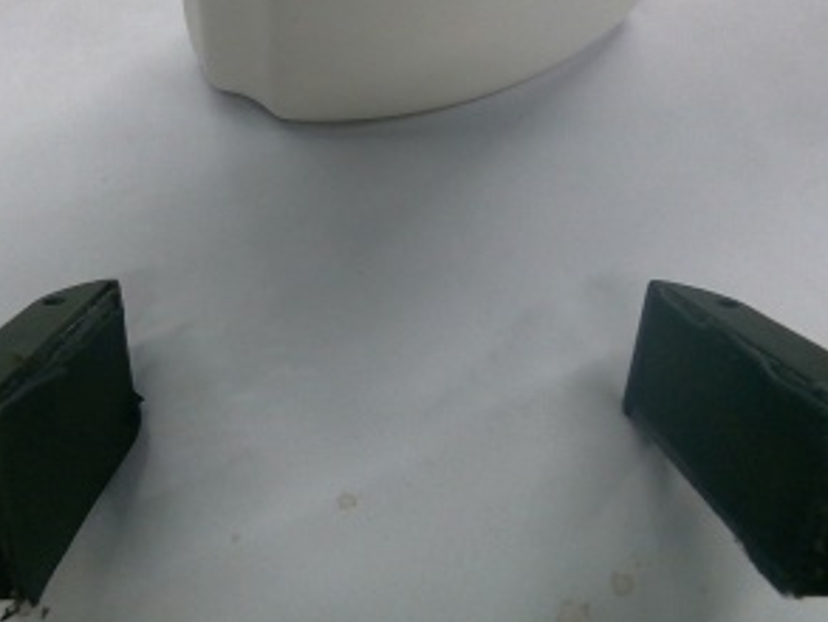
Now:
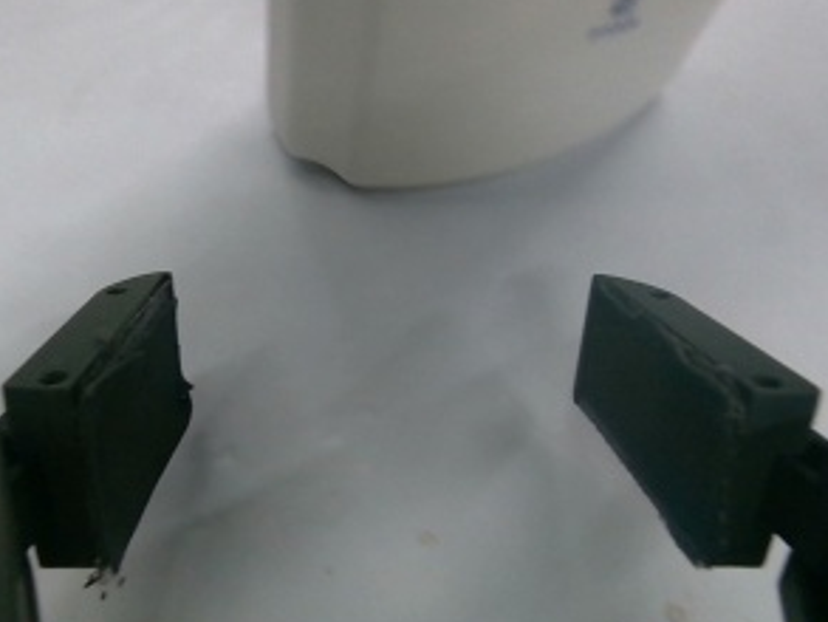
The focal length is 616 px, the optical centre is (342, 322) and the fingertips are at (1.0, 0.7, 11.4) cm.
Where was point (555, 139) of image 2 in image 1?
[510, 67]
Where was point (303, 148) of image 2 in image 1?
[226, 80]
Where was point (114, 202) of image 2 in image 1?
[21, 139]
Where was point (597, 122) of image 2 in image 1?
[557, 48]
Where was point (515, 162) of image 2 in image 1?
[467, 93]
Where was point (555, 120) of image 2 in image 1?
[507, 42]
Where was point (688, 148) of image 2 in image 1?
[658, 78]
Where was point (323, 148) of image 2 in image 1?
[246, 78]
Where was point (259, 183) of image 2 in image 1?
[182, 118]
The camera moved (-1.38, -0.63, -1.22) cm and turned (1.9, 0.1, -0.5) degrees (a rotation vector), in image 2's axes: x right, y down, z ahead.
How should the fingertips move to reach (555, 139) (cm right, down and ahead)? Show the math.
Same point in image 1: (510, 67)
Lens distortion: small
Corrected for the turn = (510, 67) rotated by (-1.9, -0.1, 0.5) degrees = (509, 92)
Shift in y = 92 - 139 = -47 px
Pixels from centre = 92 - 322 = -230 px
Depth = (focal length * move down - pixels from centre * move ahead) / shift = (616 * (-0.63) - (-230) * (-1.22)) / (-47) = (-388.08 - 280.6) / (-47) = -668.68 / (-47) = 14.2 cm
Right of the camera = (x - centre x) * depth / focal length = (555 - 342) * 14.2 / 616 = 4.9 cm
Down from the camera = (y - centre y) * depth / focal length = (139 - 322) * 14.2 / 616 = -4.2 cm
From the fingertips = (right, down, depth) - fingertips = (4.9, -4.2, 14.2) - (1.0, 0.7, 11.4) = (3.9, -4.9, 2.8) cm
Would closing now pinch that exact spot? no
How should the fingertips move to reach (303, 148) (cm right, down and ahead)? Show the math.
Same point in image 1: (226, 80)
Lens distortion: small
Corrected for the turn = (226, 80) rotated by (-1.9, -0.1, 0.5) degrees = (228, 102)
Shift in x = 228 - 303 = -75 px
Pixels from centre = 228 - 342 = -114 px
Depth = (focal length * move right - pixels from centre * move ahead) / shift = (616 * (-1.38) - (-114) * (-1.22)) / (-75) = (-850.08 - 139.08) / (-75) = -989.16 / (-75) = 13.2 cm
Right of the camera = (x - centre x) * depth / focal length = (303 - 342) * 13.2 / 616 = -0.8 cm
Down from the camera = (y - centre y) * depth / focal length = (148 - 322) * 13.2 / 616 = -3.7 cm
From the fingertips = (right, down, depth) - fingertips = (-0.8, -3.7, 13.2) - (1.0, 0.7, 11.4) = (-1.8, -4.4, 1.8) cm
Would closing now pinch that exact spot? no
